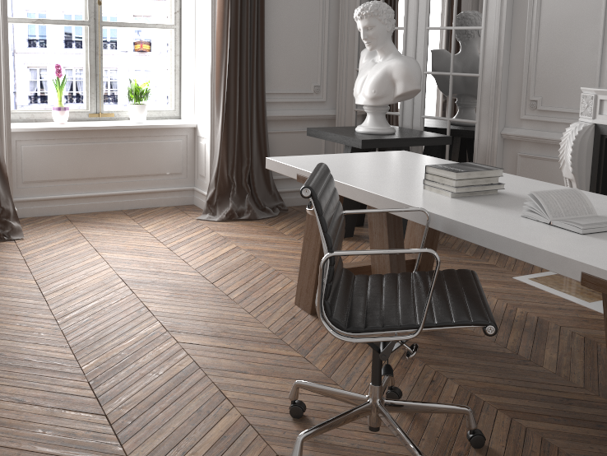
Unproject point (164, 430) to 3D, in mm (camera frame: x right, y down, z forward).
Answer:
(-479, 697, 2590)

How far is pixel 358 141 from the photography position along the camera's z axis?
4.75 m

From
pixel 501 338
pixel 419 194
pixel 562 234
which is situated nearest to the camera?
pixel 562 234

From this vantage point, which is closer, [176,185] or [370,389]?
[370,389]

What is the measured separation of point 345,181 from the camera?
319 cm

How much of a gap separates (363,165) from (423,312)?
154cm

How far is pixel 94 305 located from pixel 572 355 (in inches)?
91.1

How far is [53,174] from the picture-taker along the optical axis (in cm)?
558

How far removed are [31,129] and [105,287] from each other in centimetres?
195

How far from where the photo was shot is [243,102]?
5657 millimetres

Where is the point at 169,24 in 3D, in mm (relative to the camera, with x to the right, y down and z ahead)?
(-1135, -1725, 6036)

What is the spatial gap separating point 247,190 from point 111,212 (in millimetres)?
1101

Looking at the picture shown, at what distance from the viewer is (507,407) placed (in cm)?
283

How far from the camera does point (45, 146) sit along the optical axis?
5.50 metres

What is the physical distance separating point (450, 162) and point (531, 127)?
55.5 inches

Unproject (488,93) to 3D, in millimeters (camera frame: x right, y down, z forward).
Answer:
(1306, -950, 5081)

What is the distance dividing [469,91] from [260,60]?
1.64m

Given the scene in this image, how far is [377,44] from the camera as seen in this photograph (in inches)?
193

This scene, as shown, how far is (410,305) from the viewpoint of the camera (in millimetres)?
2307

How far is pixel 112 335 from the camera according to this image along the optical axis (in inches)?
133

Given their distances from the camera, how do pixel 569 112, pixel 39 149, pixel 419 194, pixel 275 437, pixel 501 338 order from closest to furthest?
pixel 275 437
pixel 419 194
pixel 501 338
pixel 569 112
pixel 39 149

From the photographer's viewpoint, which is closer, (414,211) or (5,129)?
(414,211)

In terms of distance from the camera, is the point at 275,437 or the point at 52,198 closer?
the point at 275,437
